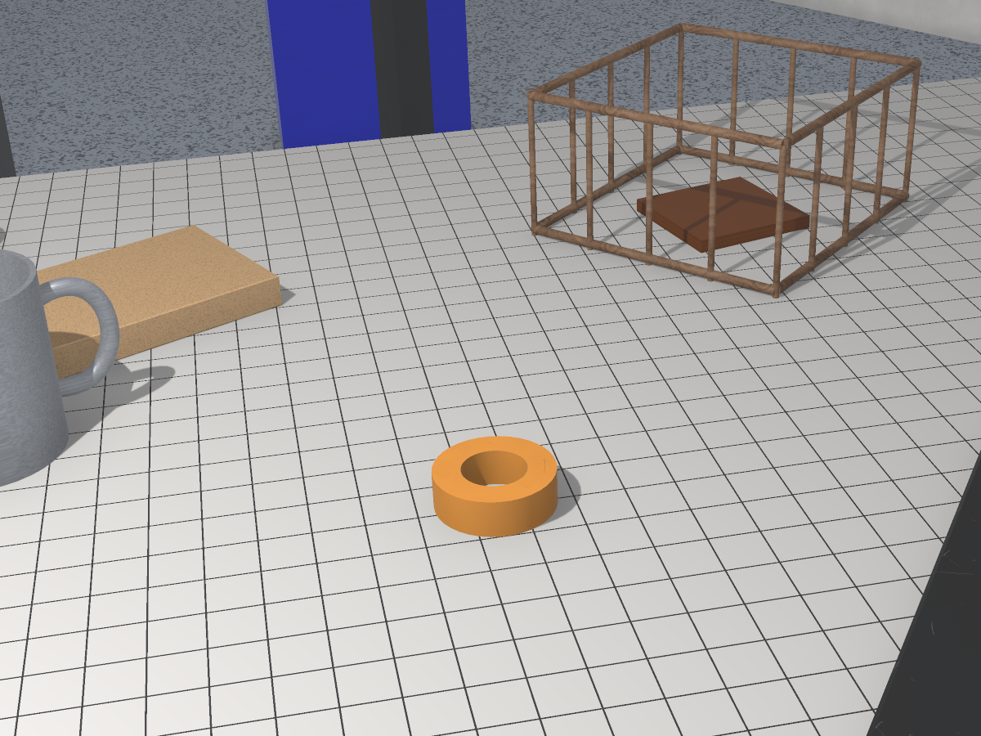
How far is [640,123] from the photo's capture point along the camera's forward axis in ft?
3.948

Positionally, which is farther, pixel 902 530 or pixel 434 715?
pixel 902 530

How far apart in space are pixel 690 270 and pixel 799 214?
109 millimetres

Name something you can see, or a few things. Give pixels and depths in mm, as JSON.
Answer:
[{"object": "mug", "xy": [33, 365], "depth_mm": 750}, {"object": "box", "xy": [156, 294], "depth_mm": 904}]

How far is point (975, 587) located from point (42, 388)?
0.454 metres

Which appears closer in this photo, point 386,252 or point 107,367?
point 107,367

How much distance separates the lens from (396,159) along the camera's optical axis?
3.783 ft

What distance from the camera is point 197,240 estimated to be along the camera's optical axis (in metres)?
0.975

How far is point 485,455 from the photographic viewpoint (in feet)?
2.399

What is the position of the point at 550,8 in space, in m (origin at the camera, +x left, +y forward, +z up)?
(-0.156, 3.922, 0.933)

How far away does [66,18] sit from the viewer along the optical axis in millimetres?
4039

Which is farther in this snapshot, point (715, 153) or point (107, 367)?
point (715, 153)

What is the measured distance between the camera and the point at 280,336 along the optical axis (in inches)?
35.16

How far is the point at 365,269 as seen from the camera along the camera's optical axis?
3.195 feet

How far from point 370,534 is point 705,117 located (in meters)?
0.621

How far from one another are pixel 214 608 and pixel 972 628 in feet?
1.045

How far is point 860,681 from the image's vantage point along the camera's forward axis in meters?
0.599

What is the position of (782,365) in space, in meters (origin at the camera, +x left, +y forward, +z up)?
(-0.162, 0.835, 0.001)
